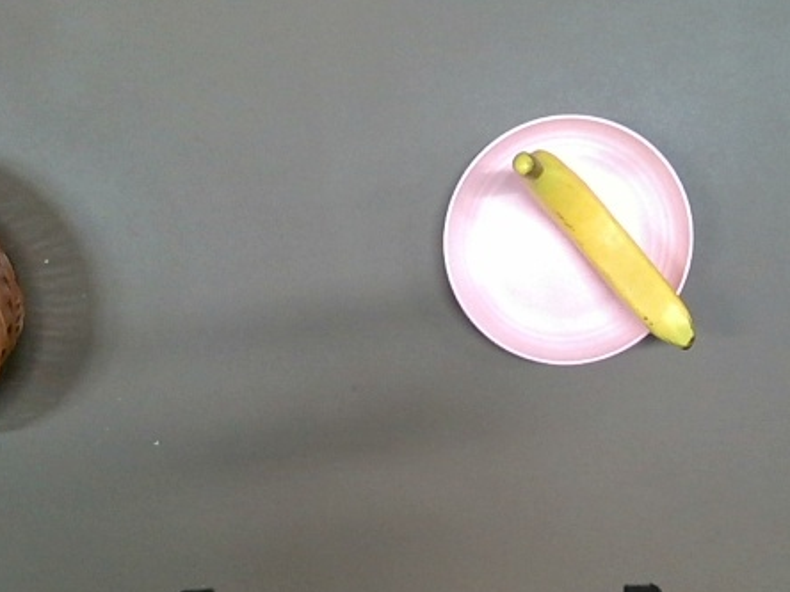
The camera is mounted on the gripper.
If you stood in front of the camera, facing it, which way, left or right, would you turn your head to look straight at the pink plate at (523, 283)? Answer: Left.
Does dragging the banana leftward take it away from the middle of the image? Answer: No.
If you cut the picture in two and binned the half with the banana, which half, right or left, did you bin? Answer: Right.
